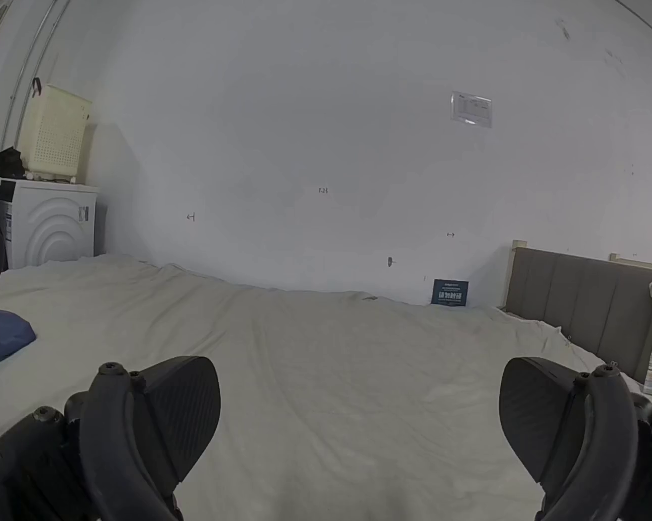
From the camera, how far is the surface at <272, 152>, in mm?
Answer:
It's roughly 1233 mm from the lens.
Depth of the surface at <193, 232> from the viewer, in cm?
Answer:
Roughly 131.5 cm.
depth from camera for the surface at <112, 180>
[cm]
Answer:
Approximately 132.8 cm.
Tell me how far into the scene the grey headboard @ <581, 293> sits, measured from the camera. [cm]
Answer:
Depth: 64.8 cm.
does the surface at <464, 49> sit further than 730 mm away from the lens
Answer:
Yes
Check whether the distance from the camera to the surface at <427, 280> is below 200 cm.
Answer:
Yes
